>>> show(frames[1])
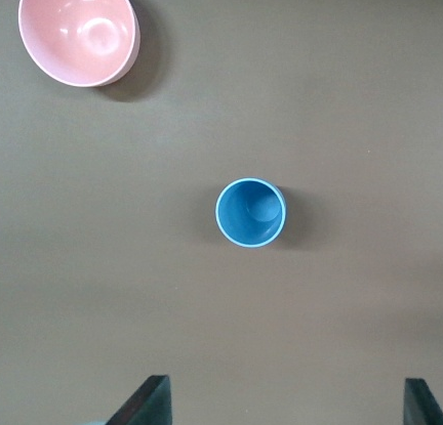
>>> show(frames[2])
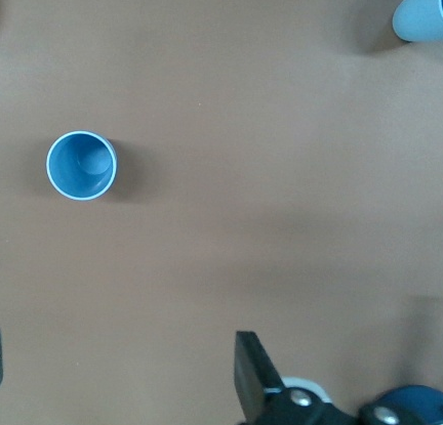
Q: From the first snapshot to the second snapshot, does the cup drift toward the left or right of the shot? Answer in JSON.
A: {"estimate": "left"}
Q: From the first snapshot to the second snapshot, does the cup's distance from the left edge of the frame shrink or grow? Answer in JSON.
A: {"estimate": "shrink"}
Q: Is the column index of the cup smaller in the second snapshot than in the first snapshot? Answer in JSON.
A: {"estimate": "yes"}
